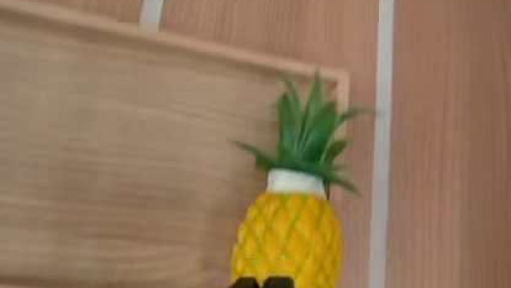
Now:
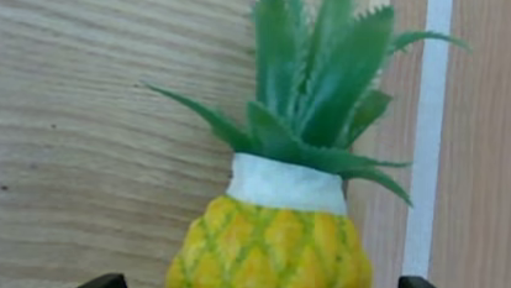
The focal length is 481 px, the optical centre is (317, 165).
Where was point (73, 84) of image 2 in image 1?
[183, 145]
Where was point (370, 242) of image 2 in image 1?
[348, 232]
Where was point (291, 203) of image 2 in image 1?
[297, 190]
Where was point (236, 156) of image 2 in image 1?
[270, 171]
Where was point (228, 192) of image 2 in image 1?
[267, 189]
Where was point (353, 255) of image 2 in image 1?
[328, 215]
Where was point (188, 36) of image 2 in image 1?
[240, 118]
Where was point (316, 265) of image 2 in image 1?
[309, 216]
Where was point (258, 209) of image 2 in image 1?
[282, 193]
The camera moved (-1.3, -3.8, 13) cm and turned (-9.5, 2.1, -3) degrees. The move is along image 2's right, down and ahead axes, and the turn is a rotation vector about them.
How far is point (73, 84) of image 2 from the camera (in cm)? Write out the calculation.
Same point in image 1: (183, 145)
Lens distortion: small
Corrected for the turn = (183, 145) rotated by (9.5, -2.1, 3) degrees = (164, 55)
Disparity in x = 164 - 73 = 91 px
Pixels from centre = 164 - 317 = -153 px
Depth = (focal length · move right - pixels from centre · move ahead) / disparity = (481 · (-1.3) - (-153) · 13) / 91 = (-625.3 - (-1989)) / 91 = 1363.7 / 91 = 15.0 cm
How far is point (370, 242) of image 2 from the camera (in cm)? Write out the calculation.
Same point in image 1: (348, 232)
Lens distortion: small
Corrected for the turn = (348, 232) rotated by (9.5, -2.1, 3) degrees = (329, 153)
Disparity in y = 153 - 242 = -89 px
Pixels from centre = 153 - 165 = -12 px
Depth = (focal length · move down - pixels from centre · move ahead) / disparity = (481 · (-3.8) - (-12) · 13) / (-89) = (-1827.8 - (-156)) / (-89) = -1671.8 / (-89) = 18.8 cm
